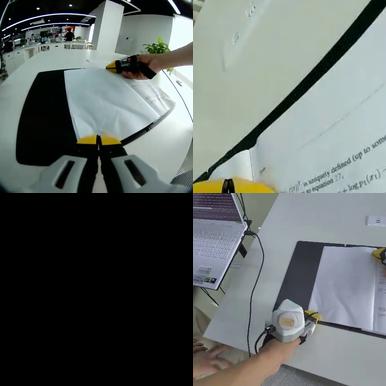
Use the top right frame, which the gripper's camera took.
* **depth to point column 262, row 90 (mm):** 151
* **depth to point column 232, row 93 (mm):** 197
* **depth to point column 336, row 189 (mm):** 68
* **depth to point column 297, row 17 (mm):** 136
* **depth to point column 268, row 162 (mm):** 106
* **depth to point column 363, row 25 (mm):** 87
